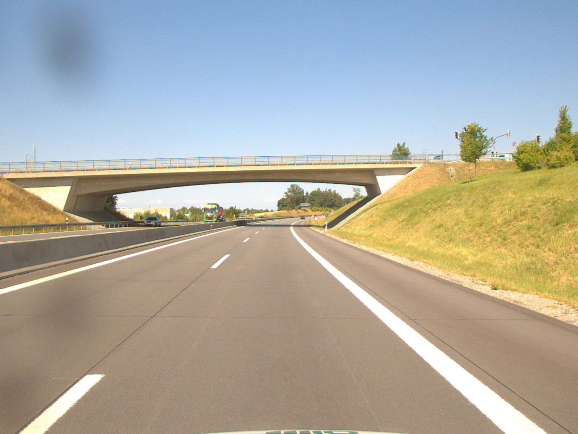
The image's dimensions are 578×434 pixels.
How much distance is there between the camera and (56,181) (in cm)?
7348

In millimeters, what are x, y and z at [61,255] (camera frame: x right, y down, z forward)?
(-6967, 1113, 17817)

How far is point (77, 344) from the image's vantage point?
6.83 metres

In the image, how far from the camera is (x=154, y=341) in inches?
277

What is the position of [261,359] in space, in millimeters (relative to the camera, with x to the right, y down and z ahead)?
(-295, 1456, 6248)

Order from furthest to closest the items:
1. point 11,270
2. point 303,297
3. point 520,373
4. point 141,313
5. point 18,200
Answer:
point 18,200 > point 11,270 > point 303,297 > point 141,313 > point 520,373

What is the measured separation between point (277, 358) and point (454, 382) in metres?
1.83

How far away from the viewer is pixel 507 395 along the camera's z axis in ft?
16.8

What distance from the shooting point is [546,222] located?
23703 mm

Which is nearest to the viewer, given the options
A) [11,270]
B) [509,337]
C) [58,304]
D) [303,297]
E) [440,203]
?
[509,337]

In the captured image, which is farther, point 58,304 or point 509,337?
point 58,304

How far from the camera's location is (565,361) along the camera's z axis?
21.0 feet

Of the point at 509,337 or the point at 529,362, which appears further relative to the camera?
the point at 509,337

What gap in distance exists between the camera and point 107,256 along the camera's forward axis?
833 inches

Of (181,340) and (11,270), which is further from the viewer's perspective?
(11,270)

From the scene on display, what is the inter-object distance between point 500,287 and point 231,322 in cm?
757

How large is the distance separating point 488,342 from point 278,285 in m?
6.27

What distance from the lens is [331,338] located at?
7.45 meters

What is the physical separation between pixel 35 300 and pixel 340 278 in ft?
23.4

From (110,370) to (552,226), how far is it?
67.5ft

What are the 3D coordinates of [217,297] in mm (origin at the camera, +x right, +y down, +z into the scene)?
(-1342, 1422, 10889)

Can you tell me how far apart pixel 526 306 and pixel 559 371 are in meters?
4.57

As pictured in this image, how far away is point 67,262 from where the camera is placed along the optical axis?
18.0m
